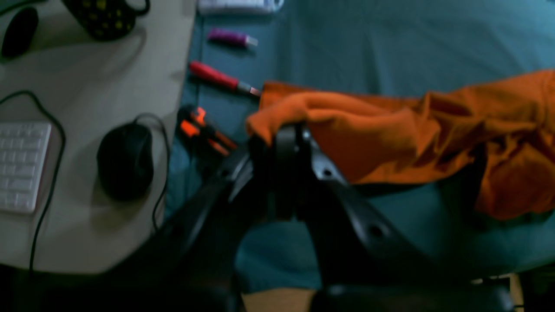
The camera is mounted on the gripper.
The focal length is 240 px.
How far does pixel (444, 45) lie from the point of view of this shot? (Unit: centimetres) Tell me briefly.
The camera is 39.2 cm from pixel (444, 45).
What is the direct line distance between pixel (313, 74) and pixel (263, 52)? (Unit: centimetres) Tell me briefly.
approx 9.3 cm
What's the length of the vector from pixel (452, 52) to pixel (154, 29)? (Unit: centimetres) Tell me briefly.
Estimated: 51.1 cm.
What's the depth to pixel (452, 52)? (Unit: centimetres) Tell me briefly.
Pixel (452, 52) sits about 38.7 cm away.
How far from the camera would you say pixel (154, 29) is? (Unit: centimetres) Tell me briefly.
41.1 cm or so.
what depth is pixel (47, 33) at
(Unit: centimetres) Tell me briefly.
I'd estimate 41.2 cm.
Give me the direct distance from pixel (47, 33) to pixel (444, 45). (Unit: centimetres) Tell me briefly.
They're about 69.3 cm apart.
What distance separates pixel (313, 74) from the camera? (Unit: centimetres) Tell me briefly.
The camera is 37.4 cm from pixel (313, 74).
